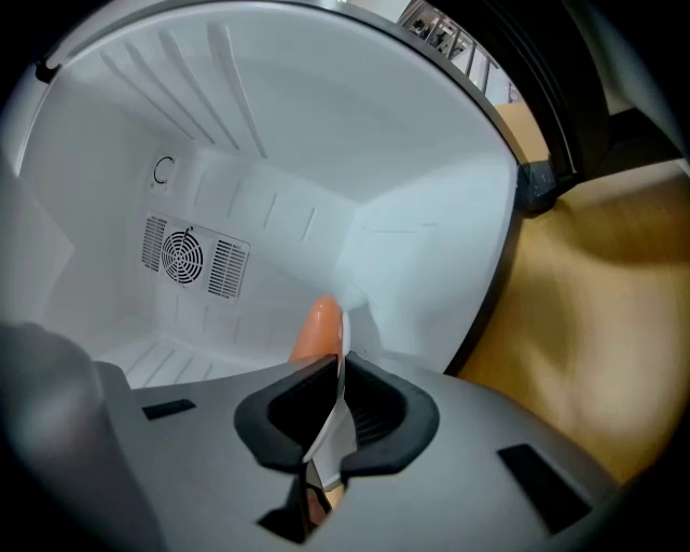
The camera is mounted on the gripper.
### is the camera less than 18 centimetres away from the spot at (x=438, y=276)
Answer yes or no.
yes

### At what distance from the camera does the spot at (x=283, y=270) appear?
~24.1 centimetres

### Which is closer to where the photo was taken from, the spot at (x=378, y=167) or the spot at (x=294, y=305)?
the spot at (x=378, y=167)

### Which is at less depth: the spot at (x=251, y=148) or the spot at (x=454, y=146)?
the spot at (x=454, y=146)

